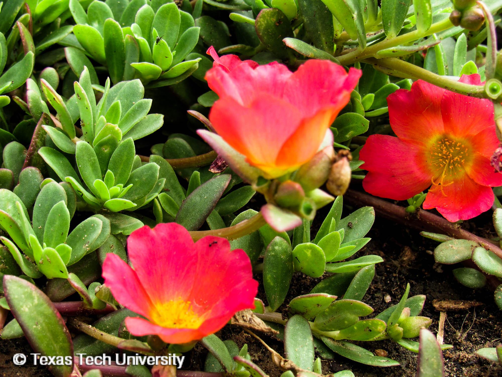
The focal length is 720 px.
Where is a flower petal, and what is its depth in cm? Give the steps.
Location: (256, 127)
Edge pixels: (209, 113), (317, 145)
Size in the image = sqrt((317 - 209)**2 + (145 - 113)**2) = 113 px
Actual size ~ 1.8 cm
Distance = focal length * actual size / size in the image = 720 * 1.8 / 113 = 11.5 cm
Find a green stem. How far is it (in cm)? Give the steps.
Location: (429, 77)
Edge pixels: (367, 58), (487, 96)
Size in the image = sqrt((487 - 367)**2 + (96 - 58)**2) = 126 px
Actual size ~ 2.7 cm
Distance = focal length * actual size / size in the image = 720 * 2.7 / 126 = 15.4 cm
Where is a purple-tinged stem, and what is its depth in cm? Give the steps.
Location: (188, 160)
Edge pixels: (143, 161), (217, 156)
Size in the image = sqrt((217 - 143)**2 + (161 - 156)**2) = 74 px
Actual size ~ 1.8 cm
Distance = focal length * actual size / size in the image = 720 * 1.8 / 74 = 17.5 cm
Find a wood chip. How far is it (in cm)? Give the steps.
Location: (454, 305)
Edge pixels: (433, 305), (484, 304)
Size in the image = sqrt((484 - 433)**2 + (305 - 304)**2) = 51 px
Actual size ~ 1.3 cm
Distance = focal length * actual size / size in the image = 720 * 1.3 / 51 = 18.4 cm
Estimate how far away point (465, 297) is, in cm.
18.1
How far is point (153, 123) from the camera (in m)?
0.166
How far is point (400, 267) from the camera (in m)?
0.187
